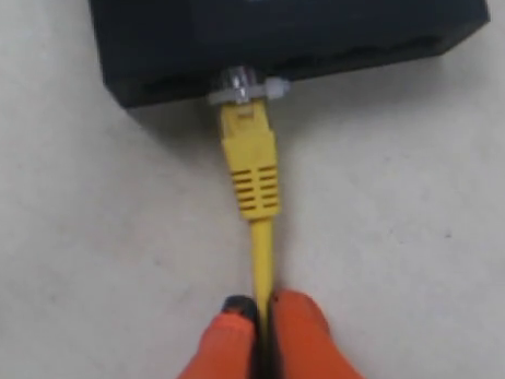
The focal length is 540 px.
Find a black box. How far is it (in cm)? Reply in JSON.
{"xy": [180, 16], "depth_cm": 10.5}
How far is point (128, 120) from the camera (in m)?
0.127
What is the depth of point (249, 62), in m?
0.108
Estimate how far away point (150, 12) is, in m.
0.104
